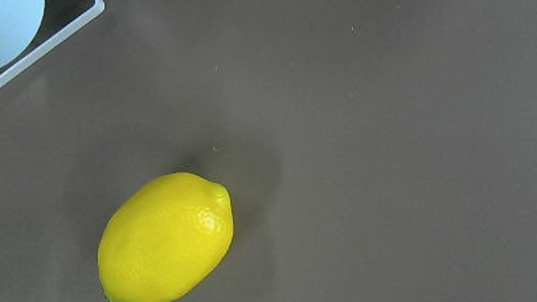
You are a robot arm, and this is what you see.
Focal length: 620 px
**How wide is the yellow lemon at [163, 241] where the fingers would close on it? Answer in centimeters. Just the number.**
6.0

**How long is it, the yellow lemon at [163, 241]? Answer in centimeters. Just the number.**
8.8

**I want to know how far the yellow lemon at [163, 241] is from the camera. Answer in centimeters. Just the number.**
33.9

